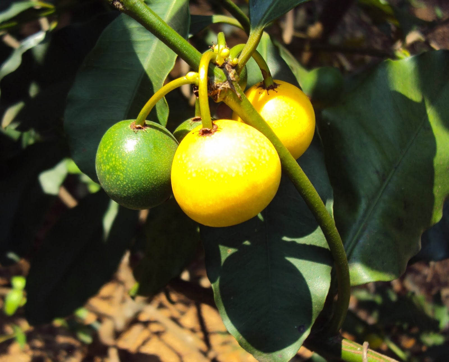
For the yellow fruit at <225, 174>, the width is 2.9 centimetres.
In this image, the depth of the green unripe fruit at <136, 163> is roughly 17.0 centimetres.
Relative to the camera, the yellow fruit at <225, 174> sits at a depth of 15.4 centimetres.
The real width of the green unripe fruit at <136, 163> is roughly 2.6 centimetres.
